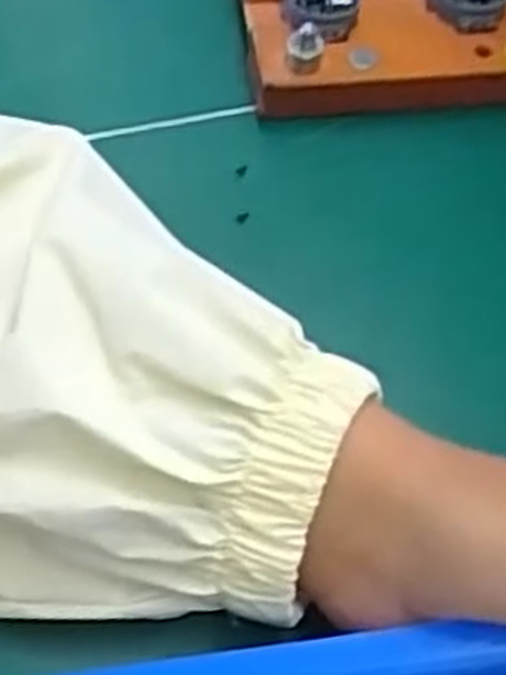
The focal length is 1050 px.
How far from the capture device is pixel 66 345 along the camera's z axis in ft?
0.772

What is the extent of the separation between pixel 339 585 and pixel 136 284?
0.083m

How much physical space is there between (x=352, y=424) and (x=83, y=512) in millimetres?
64

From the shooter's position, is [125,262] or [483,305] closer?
[125,262]

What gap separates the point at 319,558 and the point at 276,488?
20 millimetres

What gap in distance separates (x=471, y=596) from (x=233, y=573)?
5.3 cm

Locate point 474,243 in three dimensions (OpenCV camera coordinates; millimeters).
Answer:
(69, -29, 342)

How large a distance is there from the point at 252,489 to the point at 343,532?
0.022 meters

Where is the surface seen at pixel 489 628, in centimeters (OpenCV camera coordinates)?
(4.9, 6.1, 22.3)

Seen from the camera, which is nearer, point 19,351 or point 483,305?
point 19,351

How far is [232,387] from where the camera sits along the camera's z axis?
23.6 centimetres

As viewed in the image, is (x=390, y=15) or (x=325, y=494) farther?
(x=390, y=15)

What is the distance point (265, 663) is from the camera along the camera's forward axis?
227 mm

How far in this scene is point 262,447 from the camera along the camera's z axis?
235mm

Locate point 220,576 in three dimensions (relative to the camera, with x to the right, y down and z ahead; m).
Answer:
(-0.008, 0.055, 0.240)

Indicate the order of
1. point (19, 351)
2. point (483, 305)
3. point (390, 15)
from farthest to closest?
point (390, 15) > point (483, 305) > point (19, 351)

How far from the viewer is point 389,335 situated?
1.082 ft

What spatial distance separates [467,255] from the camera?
340 millimetres

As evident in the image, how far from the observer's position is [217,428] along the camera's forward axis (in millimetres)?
237

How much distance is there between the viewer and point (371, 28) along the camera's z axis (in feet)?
1.194

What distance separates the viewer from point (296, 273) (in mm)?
335

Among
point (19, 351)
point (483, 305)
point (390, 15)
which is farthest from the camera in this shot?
point (390, 15)
